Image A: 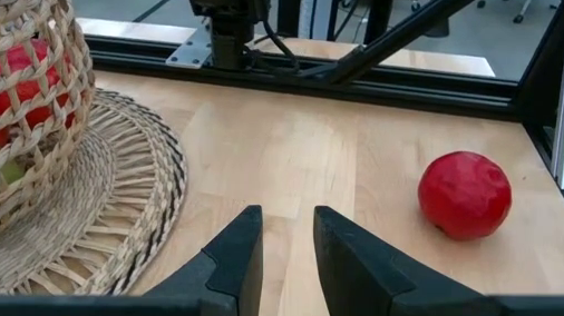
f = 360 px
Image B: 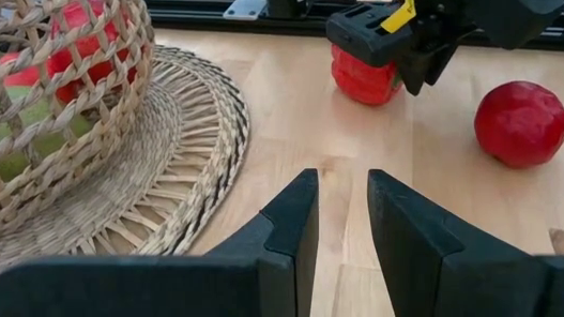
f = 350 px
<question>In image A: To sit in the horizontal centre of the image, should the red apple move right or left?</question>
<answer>left</answer>
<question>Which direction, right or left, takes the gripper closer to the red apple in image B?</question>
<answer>right</answer>
